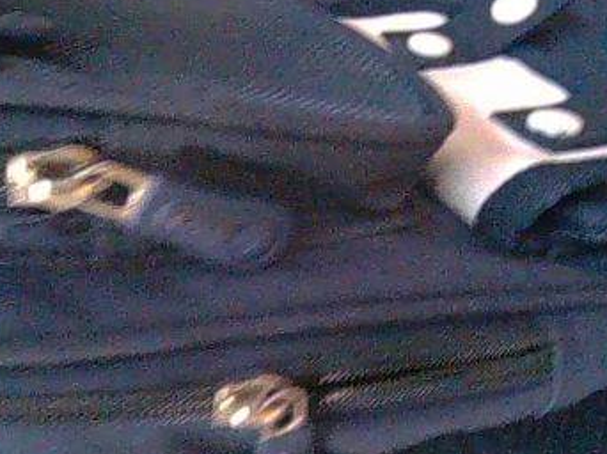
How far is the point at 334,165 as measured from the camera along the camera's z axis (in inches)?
5.15

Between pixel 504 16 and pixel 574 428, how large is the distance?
0.138 metres

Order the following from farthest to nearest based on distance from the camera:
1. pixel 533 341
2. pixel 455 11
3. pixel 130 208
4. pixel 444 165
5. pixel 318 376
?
pixel 455 11 → pixel 444 165 → pixel 533 341 → pixel 318 376 → pixel 130 208

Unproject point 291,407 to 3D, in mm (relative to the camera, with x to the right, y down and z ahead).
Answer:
(-2, 32, 124)

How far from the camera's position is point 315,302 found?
0.427 feet

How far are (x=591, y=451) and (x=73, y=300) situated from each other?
5.35 inches

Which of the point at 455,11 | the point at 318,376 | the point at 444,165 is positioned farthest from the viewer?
the point at 455,11

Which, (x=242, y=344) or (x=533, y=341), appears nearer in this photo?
(x=242, y=344)

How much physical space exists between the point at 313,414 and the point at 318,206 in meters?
0.040

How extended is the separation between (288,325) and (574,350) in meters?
0.071

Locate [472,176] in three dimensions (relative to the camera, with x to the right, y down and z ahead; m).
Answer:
(0.042, -0.012, 0.179)

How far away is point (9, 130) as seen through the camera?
9.8 centimetres

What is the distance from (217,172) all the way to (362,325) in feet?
0.136

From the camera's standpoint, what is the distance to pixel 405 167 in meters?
0.144

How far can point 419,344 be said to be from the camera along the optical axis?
14.2 cm

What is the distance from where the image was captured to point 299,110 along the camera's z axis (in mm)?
120

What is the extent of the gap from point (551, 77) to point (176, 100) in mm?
159

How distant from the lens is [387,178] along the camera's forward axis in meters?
0.143

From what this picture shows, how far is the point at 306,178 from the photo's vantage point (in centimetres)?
12.9

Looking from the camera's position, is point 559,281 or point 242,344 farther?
point 559,281

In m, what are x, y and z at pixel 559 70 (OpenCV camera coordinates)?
(0.082, -0.050, 0.235)

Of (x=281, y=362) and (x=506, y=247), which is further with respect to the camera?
(x=506, y=247)

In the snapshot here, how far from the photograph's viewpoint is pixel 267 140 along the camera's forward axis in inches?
4.66
